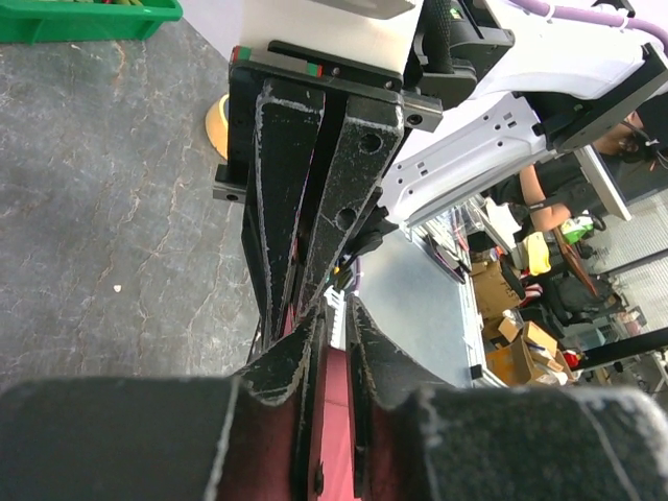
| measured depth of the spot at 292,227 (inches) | 6.2 |
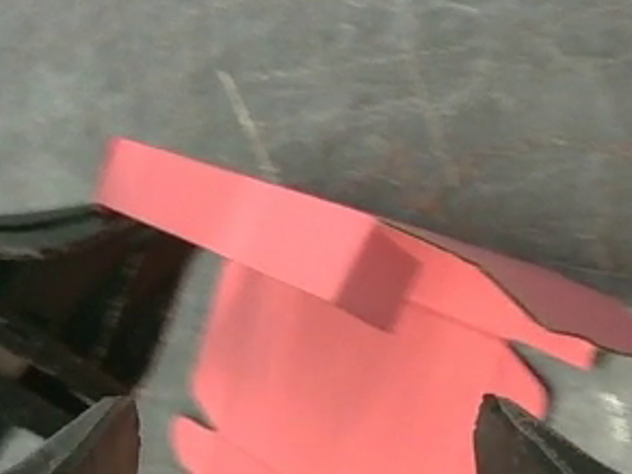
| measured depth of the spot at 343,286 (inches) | 7.9 |
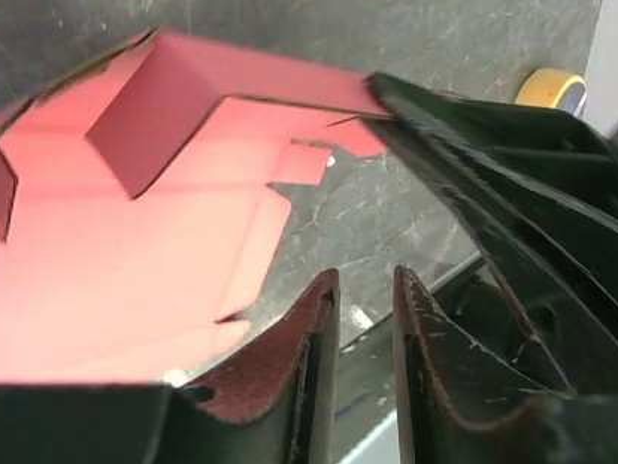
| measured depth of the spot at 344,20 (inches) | 11.9 |
